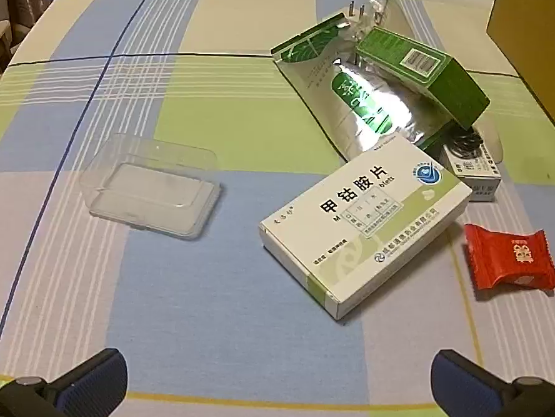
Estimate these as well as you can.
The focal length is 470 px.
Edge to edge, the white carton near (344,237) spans 7.6 centimetres.
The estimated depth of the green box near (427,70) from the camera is 31.3 centimetres.
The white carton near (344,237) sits 28.4 centimetres from the camera.
